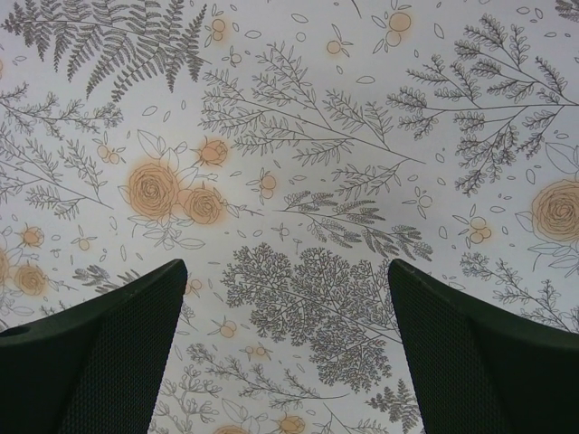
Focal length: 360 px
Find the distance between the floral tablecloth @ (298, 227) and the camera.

That's 25.2 cm.

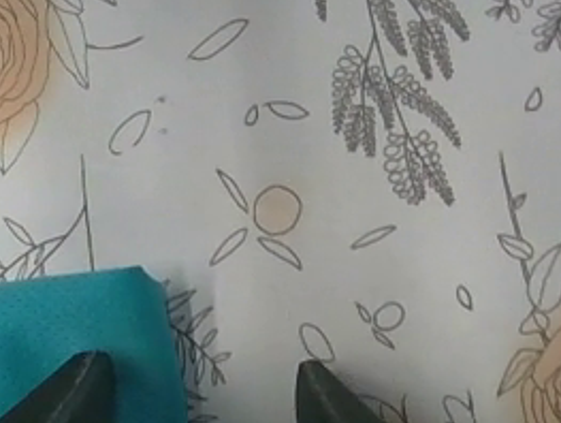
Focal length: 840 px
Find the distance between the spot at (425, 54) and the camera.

That's 15.5 cm.

